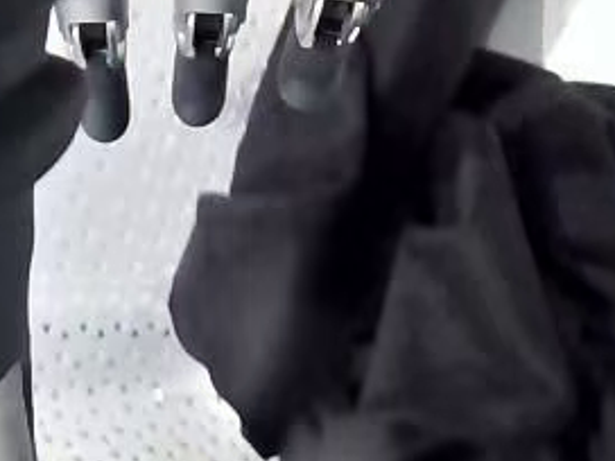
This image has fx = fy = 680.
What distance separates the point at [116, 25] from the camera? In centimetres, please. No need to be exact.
roughly 14 cm
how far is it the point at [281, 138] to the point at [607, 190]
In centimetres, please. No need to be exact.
roughly 11 cm
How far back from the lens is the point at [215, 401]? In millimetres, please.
roughly 352 mm
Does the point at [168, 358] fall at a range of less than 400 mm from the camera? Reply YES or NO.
YES
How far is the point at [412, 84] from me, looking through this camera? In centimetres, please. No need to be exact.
roughly 24 cm
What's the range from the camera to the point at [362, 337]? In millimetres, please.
roughly 249 mm
